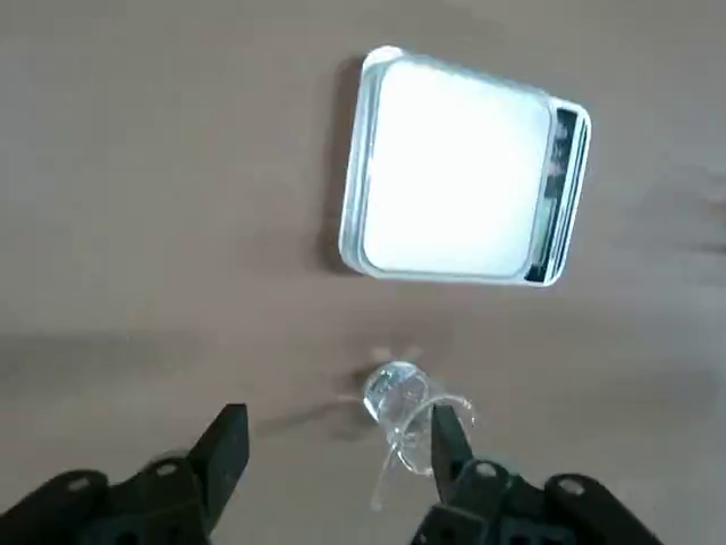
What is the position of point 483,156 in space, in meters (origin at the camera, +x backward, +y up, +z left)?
(-0.304, 0.085, -0.082)

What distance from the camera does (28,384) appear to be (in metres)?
0.26

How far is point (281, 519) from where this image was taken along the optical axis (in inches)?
13.47

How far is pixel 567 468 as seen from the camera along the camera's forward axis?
17.92 inches

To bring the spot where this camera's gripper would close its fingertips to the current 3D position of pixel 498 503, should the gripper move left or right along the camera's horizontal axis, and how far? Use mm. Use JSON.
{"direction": "right", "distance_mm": 36}

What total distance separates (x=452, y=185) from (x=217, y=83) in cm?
16.3

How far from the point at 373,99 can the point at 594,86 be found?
8.75 inches

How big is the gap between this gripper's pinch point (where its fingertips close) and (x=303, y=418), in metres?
0.19

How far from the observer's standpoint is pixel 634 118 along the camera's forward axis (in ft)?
1.31

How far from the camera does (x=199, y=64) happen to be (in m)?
0.26

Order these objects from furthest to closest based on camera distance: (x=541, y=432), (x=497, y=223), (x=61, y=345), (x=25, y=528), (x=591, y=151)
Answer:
(x=541, y=432), (x=591, y=151), (x=497, y=223), (x=61, y=345), (x=25, y=528)

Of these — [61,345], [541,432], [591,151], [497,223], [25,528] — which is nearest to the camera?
[25,528]

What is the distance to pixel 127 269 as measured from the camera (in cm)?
26.8

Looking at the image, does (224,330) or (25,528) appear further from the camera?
(224,330)

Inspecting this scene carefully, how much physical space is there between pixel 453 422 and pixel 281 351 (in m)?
0.20

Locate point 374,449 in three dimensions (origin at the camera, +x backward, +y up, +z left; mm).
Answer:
(-361, -140, -8)

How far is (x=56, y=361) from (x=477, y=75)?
12.74 inches

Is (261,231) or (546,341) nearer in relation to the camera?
(261,231)

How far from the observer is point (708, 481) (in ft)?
1.84

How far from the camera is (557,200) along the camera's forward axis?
35.6 cm

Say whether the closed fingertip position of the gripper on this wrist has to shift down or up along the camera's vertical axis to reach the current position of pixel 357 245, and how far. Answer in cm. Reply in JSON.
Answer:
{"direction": "up", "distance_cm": 7.2}

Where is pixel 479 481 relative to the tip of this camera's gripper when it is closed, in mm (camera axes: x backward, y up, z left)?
(59, 5, -34)

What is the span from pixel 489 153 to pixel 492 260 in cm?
7.7

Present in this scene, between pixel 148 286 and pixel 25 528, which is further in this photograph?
pixel 148 286

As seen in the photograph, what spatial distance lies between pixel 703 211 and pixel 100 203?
552 millimetres

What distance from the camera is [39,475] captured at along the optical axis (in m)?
0.27

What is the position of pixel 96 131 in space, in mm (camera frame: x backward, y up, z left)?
(-249, 84, 153)
